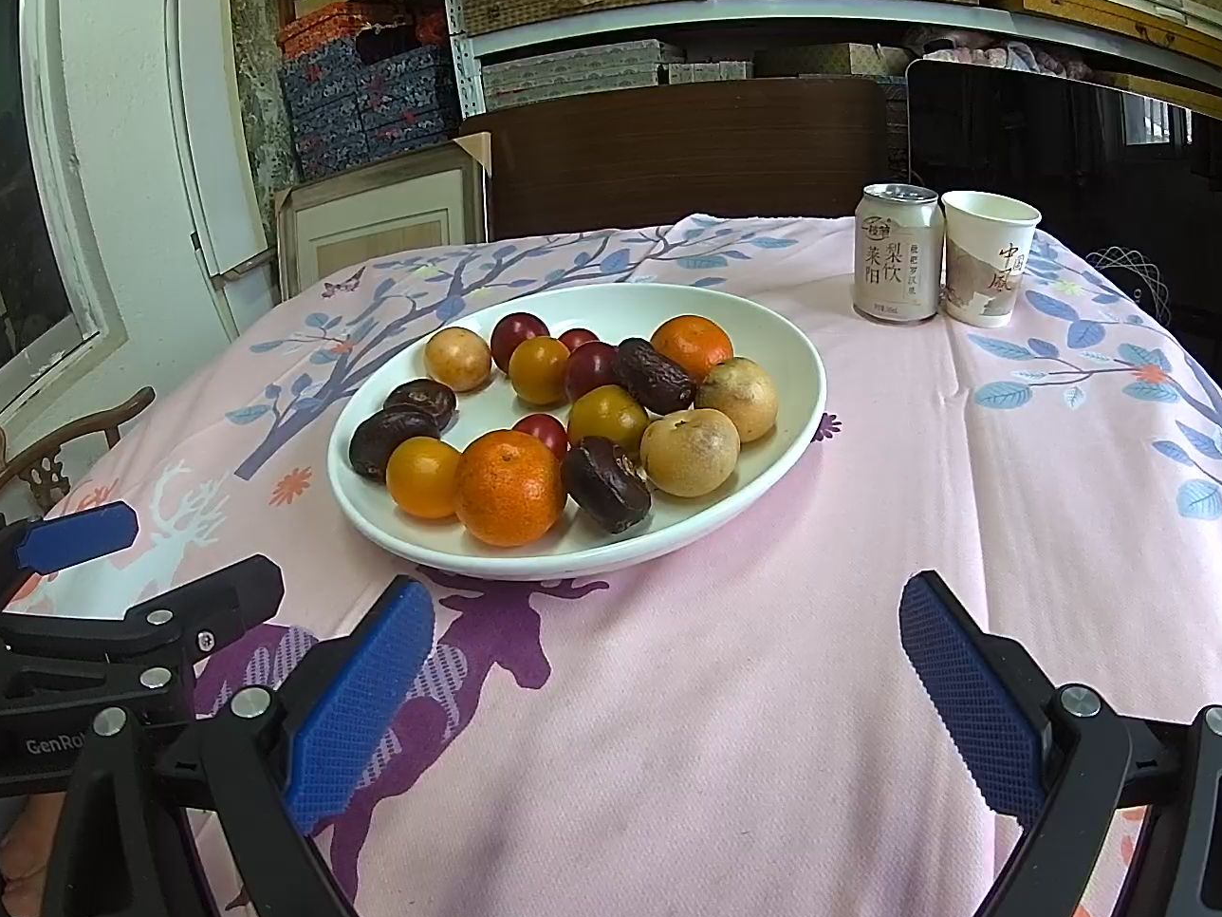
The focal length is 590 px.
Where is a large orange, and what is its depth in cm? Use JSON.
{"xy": [509, 494], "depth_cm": 21.3}
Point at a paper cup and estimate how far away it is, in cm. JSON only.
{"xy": [989, 232], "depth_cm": 32.7}
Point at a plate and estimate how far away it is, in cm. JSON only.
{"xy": [615, 309], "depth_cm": 38.8}
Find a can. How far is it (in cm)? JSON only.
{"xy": [899, 219], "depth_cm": 34.9}
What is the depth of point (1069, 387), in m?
0.285
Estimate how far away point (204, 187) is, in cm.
101.7
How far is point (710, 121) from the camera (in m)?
1.041
